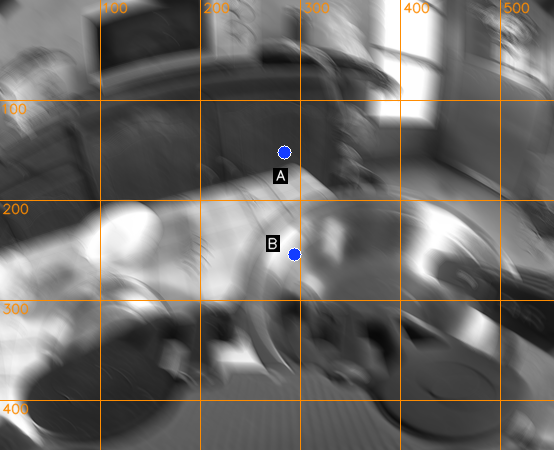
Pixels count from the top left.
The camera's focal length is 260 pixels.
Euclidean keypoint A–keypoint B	0.642 meters
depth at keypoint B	0.166 meters
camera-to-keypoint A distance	0.751 meters
